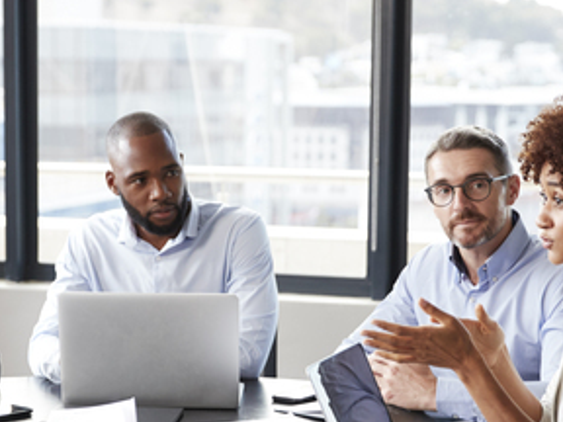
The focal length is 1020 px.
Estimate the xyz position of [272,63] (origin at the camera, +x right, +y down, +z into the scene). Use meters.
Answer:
(-0.04, -0.58, 4.02)

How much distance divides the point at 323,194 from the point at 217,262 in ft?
4.17

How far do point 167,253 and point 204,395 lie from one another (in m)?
0.73

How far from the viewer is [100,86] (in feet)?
13.6

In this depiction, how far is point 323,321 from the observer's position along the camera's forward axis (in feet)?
12.4

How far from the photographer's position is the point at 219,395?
216 cm

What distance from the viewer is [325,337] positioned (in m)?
3.78

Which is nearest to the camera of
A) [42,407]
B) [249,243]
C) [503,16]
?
[42,407]

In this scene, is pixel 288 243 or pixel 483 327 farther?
pixel 288 243

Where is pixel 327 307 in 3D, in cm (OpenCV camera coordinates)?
(17, 36, 378)

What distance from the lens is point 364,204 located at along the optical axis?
3995 millimetres

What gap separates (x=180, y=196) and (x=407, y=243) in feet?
4.50

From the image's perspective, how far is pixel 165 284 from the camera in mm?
2830

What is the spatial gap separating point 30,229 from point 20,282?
8.7 inches

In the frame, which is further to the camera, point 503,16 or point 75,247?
point 503,16

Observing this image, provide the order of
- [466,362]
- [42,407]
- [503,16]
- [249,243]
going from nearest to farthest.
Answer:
[466,362] < [42,407] < [249,243] < [503,16]

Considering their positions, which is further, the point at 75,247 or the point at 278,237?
the point at 278,237

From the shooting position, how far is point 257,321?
2.67 meters

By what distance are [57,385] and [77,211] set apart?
6.13 ft

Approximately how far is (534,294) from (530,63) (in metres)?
1.61

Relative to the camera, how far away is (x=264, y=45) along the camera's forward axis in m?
4.01

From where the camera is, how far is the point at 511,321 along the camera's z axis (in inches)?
98.0

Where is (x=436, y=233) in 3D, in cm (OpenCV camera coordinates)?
(59, 9, 393)
